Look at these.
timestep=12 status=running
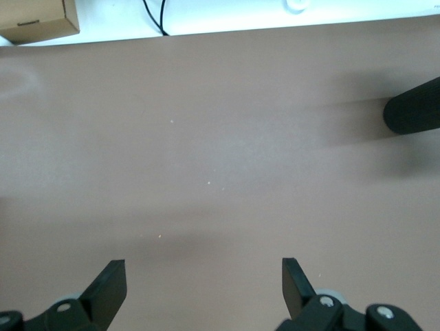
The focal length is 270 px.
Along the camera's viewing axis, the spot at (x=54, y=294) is 63.5cm out.
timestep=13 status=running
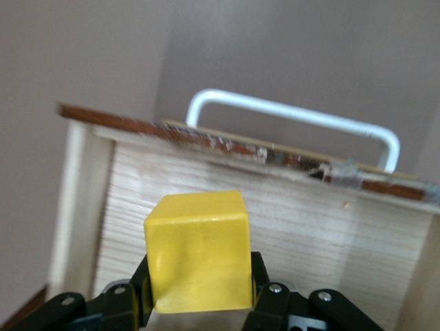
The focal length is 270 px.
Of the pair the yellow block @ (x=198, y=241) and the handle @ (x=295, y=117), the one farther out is the handle.
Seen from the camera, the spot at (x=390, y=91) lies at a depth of 33.4cm.
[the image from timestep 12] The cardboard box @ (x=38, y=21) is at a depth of 60.0cm.
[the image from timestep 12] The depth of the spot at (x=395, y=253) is 63.1cm.
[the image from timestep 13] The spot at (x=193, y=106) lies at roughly 20.9cm from the camera.
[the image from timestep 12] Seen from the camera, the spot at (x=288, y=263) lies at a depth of 14.5cm.
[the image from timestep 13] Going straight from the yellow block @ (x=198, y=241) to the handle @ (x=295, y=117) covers 26.4cm.
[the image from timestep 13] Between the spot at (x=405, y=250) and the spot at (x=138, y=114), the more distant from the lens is the spot at (x=138, y=114).
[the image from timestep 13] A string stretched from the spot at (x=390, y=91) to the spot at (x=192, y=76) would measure 25.2cm.
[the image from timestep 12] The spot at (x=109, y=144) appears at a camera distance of 64.5cm.
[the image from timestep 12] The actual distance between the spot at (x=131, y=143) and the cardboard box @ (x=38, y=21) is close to 34.1cm.
